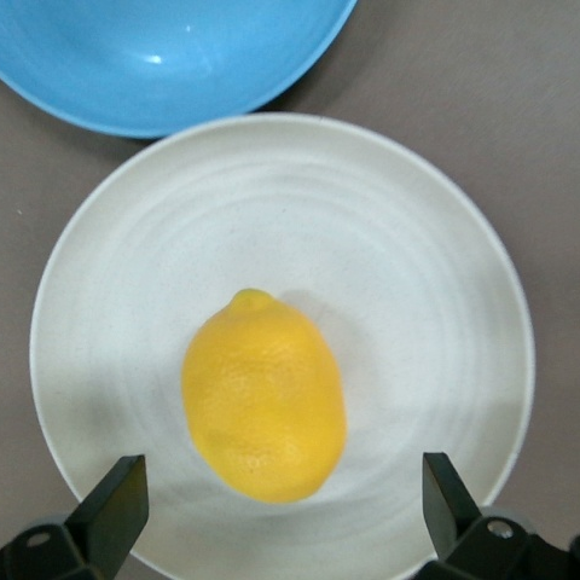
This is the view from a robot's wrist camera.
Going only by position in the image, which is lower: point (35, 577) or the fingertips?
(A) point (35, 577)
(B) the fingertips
A
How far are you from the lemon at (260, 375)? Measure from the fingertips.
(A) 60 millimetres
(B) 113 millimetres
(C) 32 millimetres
C
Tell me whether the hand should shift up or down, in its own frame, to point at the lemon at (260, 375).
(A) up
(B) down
A
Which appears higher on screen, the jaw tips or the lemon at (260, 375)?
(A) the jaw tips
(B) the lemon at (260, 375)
B
